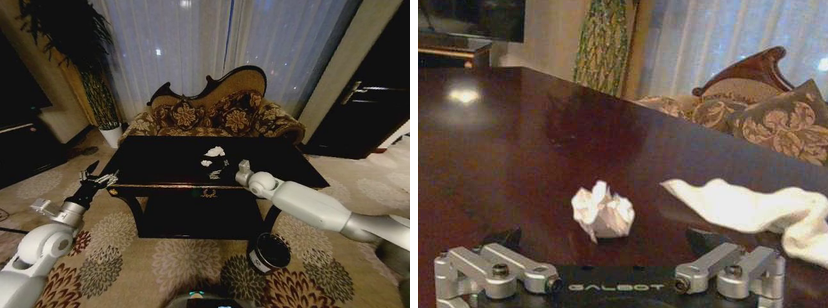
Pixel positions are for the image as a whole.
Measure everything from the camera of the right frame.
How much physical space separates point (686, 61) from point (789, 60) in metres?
0.678

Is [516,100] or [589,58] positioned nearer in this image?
[516,100]

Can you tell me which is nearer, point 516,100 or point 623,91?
point 516,100

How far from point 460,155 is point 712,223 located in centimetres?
23.0

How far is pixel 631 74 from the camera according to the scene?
2.796m

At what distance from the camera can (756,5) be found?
2252 mm

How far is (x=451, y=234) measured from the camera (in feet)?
0.685

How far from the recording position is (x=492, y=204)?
0.813ft

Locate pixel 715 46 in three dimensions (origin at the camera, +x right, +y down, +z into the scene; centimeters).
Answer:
(62.6, -73.6, 245.2)

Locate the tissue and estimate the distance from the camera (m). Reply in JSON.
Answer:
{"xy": [761, 210], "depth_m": 0.259}

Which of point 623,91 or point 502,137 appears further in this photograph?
point 623,91

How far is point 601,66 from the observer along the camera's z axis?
2.234 metres

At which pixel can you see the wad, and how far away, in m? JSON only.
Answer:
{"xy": [602, 210], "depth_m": 0.212}

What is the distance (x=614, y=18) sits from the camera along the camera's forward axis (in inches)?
81.28

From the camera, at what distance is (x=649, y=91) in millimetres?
2813

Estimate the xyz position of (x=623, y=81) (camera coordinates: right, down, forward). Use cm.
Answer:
(0.1, -58.5, 282.0)

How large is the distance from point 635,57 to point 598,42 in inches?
24.44

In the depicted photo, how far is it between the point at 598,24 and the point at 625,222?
80.33 inches

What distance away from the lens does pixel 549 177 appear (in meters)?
0.301
